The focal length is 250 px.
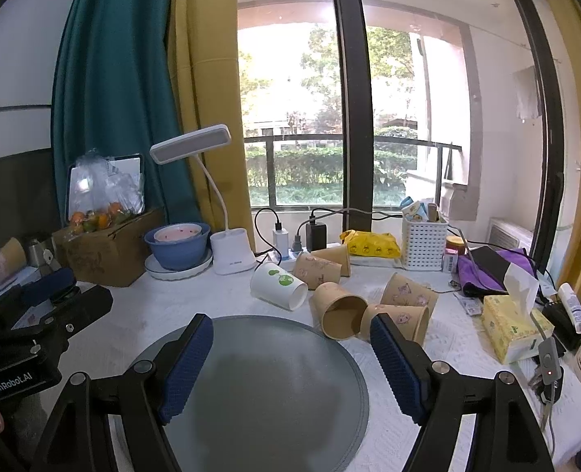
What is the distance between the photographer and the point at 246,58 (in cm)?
178.0

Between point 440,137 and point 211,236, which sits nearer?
point 211,236

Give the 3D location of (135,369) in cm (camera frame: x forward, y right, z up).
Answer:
(6.5, -5.3, -4.5)

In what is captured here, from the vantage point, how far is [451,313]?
0.35m

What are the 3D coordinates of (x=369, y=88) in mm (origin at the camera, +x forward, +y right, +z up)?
(536, 198, 377)

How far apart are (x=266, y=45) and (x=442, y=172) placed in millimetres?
1953

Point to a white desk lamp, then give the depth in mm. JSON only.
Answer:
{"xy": [230, 251], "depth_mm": 582}

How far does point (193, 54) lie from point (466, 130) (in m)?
2.22

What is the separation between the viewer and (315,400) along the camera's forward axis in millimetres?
238

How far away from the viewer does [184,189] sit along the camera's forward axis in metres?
0.58

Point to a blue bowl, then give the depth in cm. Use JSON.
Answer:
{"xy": [179, 244], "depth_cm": 50.2}

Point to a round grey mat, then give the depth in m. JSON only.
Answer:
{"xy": [262, 389], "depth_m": 0.256}

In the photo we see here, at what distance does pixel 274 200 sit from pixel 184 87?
1.69 metres

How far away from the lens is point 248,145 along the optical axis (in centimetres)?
200.2

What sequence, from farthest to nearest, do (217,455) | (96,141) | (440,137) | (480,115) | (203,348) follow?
1. (440,137)
2. (480,115)
3. (96,141)
4. (217,455)
5. (203,348)

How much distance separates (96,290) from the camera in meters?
0.12

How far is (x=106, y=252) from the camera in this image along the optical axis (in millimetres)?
440

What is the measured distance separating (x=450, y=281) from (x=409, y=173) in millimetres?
1918

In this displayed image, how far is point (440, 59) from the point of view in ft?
5.57

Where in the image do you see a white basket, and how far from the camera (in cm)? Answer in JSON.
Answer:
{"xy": [424, 242], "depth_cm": 49.6}

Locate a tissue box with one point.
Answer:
(511,328)

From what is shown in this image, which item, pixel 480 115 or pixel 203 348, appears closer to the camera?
pixel 203 348
